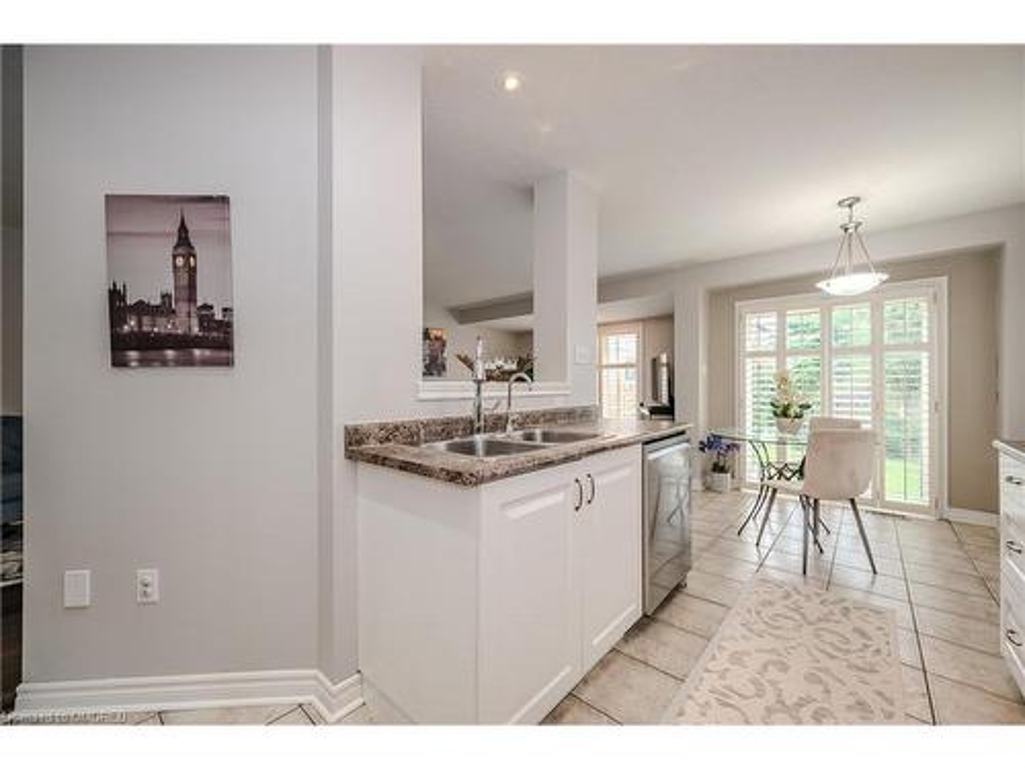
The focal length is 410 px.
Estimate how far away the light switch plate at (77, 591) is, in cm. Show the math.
Opposite edges: (77, 569), (77, 608)
Real size ≈ 12.9 cm
Size in the image = 608 - 569 = 39 px
Depth = focal length * real size / size in the image = 410 * 12.9 / 39 = 135.6 cm
